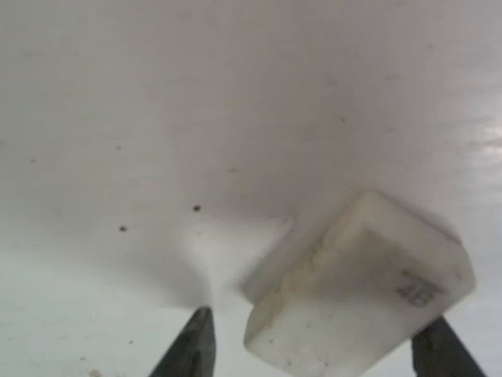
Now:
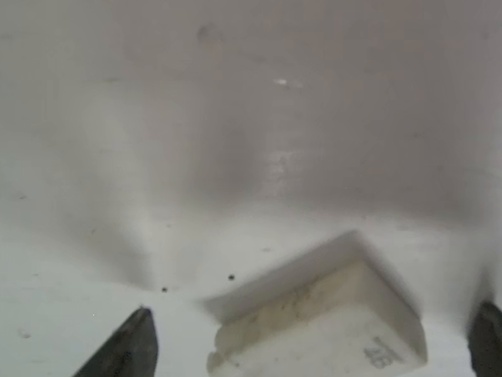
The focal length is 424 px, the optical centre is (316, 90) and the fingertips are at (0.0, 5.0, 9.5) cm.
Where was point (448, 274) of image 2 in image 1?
[451, 186]
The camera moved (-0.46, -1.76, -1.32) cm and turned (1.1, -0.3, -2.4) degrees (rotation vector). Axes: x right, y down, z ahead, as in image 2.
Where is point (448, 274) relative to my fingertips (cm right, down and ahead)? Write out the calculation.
Same point in image 1: (451, 186)
Lens distortion: small, but non-square pixels can throw off triangulation
Depth ≈ 8.9 cm
Right of the camera ≈ 2.8 cm
Down from the camera ≈ 3.6 cm
Offset = (right, down, depth) − fingertips = (2.8, 3.6, 8.9) − (0.0, 5.0, 9.5) = (2.8, -1.4, -0.6) cm
If I closed now, would that point be between the fingertips? maybe
